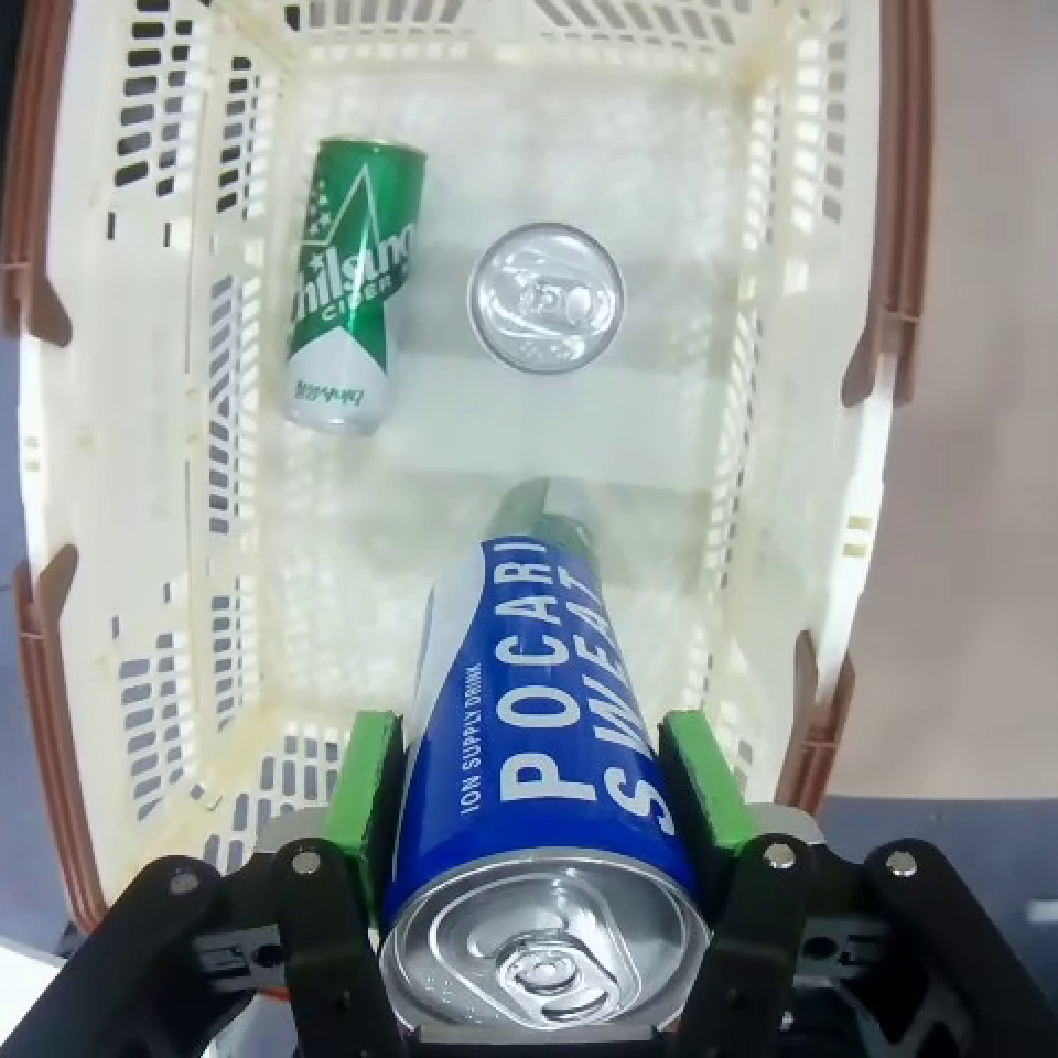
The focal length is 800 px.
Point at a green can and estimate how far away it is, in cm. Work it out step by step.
Position in the image: (349, 285)
Endpoints: (300, 276), (396, 291)
Span in pixels = sqrt((396 - 300)**2 + (291 - 276)**2) = 97 px
Physical span ~ 4.4 cm
Distance = focal length * physical span / span in pixels = 800 * 4.4 / 97 = 36.3 cm
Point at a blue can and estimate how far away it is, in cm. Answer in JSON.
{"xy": [523, 772], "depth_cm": 11.6}
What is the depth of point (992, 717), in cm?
40.6
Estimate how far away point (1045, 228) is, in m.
0.33
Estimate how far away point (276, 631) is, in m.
0.43
